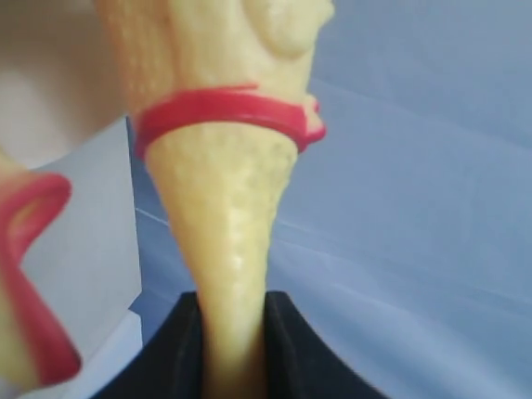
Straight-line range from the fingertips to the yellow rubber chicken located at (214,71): 64 millimetres.
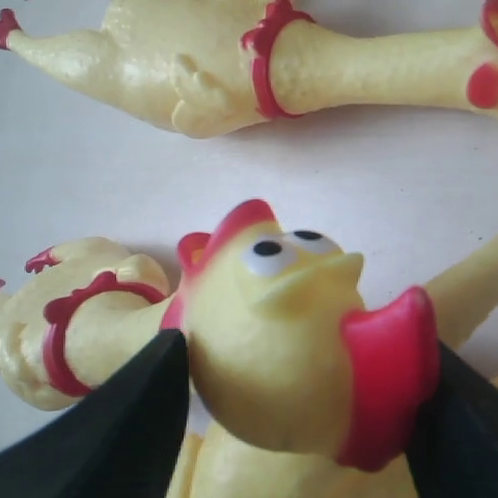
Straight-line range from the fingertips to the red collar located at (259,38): 143 millimetres.
